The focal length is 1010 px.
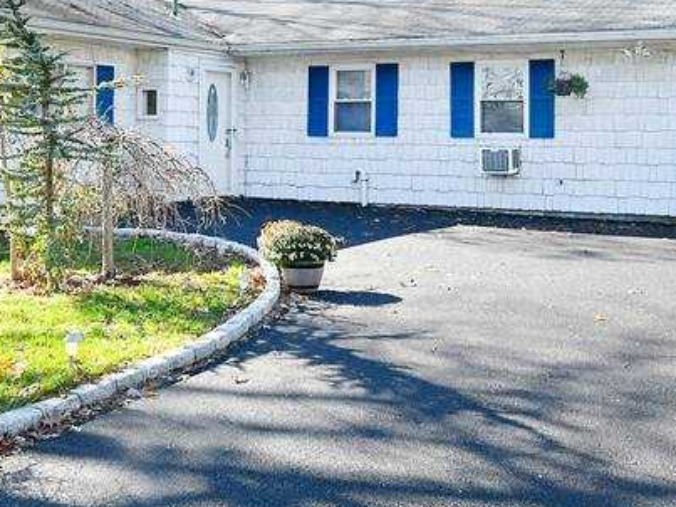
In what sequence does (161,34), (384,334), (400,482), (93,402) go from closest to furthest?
(400,482) < (93,402) < (384,334) < (161,34)

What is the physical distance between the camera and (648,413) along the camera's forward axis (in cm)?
611

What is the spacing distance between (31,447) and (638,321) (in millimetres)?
5204

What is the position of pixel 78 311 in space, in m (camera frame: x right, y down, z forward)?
(-2.16, 0.47, 8.37)

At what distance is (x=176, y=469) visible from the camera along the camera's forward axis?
17.0 ft

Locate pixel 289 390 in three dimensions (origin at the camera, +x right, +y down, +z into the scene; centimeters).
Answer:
(-32, 85, 656)

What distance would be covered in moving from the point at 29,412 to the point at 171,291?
3.65m

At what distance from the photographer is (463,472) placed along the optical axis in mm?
5156

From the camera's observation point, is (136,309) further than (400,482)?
Yes

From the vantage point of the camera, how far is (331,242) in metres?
10.00

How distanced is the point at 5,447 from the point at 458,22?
43.2 ft

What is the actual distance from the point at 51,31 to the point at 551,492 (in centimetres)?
1091

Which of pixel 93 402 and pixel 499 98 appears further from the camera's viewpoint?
pixel 499 98

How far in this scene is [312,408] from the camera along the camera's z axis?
618cm

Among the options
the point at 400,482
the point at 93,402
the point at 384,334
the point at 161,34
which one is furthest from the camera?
the point at 161,34

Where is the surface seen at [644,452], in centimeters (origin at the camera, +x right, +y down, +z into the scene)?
(156, 100, 546)

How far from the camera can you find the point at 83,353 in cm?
699

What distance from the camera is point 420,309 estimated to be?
9.10 metres

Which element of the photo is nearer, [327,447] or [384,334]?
[327,447]

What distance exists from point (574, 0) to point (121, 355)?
12.7 m

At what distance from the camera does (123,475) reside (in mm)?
5088

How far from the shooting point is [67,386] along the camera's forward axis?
20.5ft

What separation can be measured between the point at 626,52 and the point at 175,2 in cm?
975
